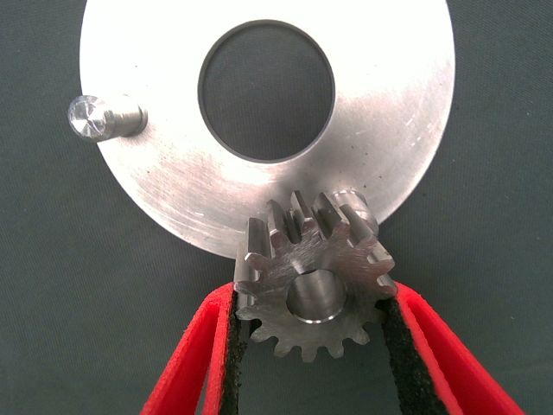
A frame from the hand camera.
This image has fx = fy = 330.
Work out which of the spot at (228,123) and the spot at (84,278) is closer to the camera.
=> spot at (228,123)
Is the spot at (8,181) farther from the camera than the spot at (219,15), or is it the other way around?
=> spot at (8,181)
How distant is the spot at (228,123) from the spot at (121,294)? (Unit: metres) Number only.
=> 0.095
